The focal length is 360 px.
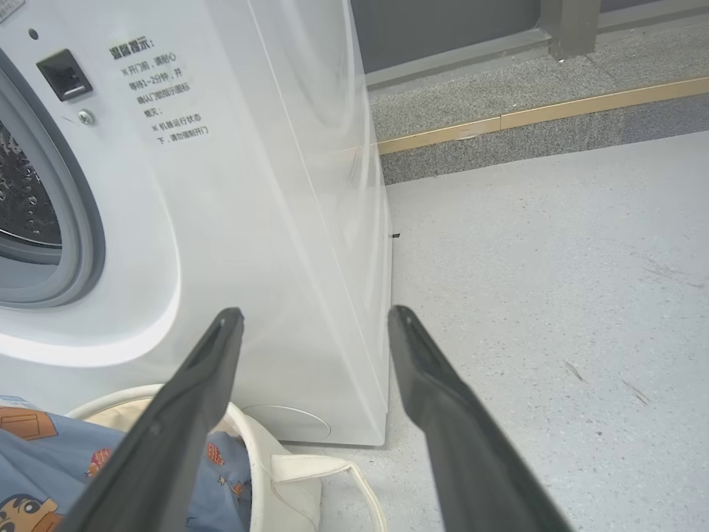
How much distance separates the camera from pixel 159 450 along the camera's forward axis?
62mm

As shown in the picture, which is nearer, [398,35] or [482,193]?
[482,193]

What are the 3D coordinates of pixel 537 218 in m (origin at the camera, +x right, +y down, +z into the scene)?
(0.368, -0.095, 0.780)

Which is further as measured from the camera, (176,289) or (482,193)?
(482,193)

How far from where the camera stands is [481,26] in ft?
3.615

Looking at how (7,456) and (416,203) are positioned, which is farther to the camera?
(416,203)

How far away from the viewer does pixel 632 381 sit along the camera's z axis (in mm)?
506

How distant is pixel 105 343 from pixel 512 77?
107.7 cm

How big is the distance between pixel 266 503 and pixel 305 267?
0.194 metres

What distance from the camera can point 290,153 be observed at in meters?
0.231

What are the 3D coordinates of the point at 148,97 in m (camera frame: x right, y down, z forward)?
(-0.105, -0.086, 0.180)

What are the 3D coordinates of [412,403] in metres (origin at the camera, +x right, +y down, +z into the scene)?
(0.014, 0.033, 0.087)

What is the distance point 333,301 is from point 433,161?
2.402 ft

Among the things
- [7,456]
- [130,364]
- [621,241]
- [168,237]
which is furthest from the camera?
[621,241]

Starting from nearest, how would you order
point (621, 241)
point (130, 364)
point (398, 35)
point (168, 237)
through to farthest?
1. point (168, 237)
2. point (130, 364)
3. point (621, 241)
4. point (398, 35)

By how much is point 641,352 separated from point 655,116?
58.6 cm

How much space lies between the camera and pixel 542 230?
2.480ft

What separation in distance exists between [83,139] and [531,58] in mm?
1153

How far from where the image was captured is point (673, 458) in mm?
427

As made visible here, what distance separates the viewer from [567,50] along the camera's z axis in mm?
995

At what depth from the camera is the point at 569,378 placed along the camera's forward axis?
1.728 ft

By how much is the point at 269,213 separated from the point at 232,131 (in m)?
0.052

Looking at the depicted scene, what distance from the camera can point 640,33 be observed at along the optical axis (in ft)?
3.338
